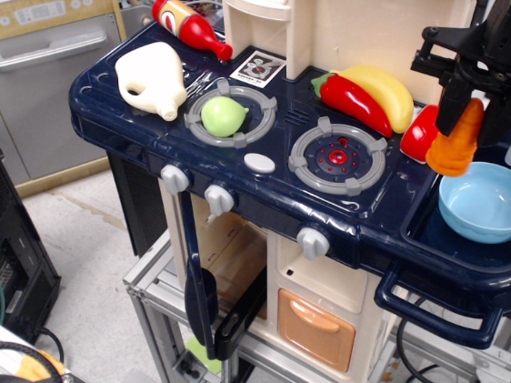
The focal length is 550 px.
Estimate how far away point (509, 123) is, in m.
0.349
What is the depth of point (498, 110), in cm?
35.6
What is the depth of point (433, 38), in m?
0.330
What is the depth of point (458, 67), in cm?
33.8
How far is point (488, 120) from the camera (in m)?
0.373
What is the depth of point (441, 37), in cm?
33.1
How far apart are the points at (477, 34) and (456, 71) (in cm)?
2.7
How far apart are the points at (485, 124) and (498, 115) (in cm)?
2.8
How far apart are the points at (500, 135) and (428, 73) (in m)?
0.063
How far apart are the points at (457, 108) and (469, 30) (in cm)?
4.9
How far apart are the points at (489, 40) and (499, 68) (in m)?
0.017
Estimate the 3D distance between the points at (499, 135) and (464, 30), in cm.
7.2
